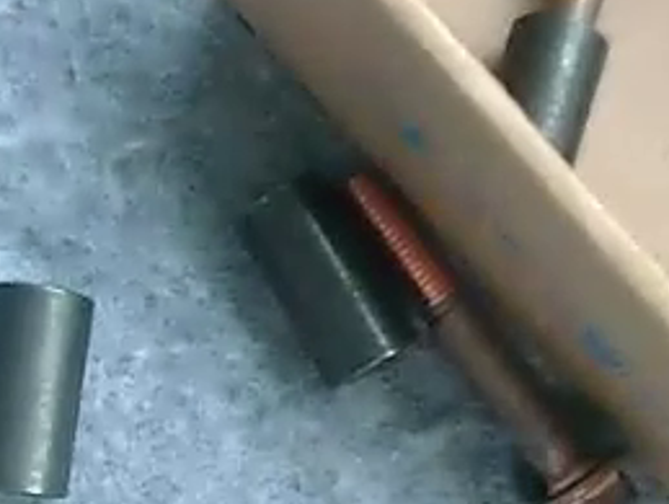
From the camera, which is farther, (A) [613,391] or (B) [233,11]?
(B) [233,11]

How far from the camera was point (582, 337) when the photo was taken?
19.2 cm

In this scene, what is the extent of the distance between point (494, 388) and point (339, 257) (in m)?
0.037

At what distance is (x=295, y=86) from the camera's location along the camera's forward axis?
0.221m

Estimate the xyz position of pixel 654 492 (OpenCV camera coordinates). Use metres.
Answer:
(0.059, 0.044, 0.215)

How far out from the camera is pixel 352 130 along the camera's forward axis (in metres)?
0.213

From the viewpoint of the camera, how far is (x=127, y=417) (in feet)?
0.668

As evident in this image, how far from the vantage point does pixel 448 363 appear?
214mm

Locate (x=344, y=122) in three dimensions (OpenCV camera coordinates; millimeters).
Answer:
(2, -23, 212)

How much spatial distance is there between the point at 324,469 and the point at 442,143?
0.063 m

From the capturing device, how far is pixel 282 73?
22.1cm

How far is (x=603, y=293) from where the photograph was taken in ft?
0.571

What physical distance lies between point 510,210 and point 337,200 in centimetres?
3.5

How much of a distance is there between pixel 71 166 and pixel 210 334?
0.039 meters

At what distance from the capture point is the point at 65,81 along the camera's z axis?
0.703 ft

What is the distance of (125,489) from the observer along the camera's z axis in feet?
0.659

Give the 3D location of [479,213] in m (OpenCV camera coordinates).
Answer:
(0.023, -0.006, 0.191)

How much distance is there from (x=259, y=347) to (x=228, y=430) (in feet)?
0.053

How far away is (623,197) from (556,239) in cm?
5.4
